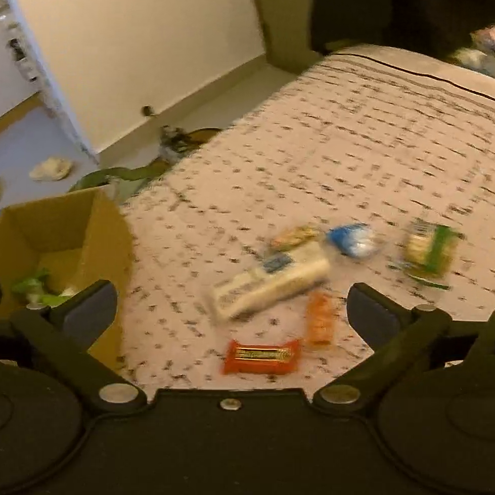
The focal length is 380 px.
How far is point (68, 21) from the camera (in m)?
1.106
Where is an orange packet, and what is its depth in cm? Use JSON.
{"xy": [321, 317], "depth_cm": 29.4}
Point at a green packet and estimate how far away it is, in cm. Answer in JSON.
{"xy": [430, 252], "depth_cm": 30.2}
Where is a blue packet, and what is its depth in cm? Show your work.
Position in the image: (354, 239)
Opposite edges: (330, 244), (376, 239)
Apparent size = √((376 - 330)² + (244 - 239)²) = 46 px
Physical size ≈ 4.4 cm
Distance = focal length · physical size / apparent size = 380 · 4.4 / 46 = 36.3 cm
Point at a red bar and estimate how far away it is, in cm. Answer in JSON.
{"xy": [261, 357], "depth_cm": 29.1}
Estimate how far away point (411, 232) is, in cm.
34.7
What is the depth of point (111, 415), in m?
0.050
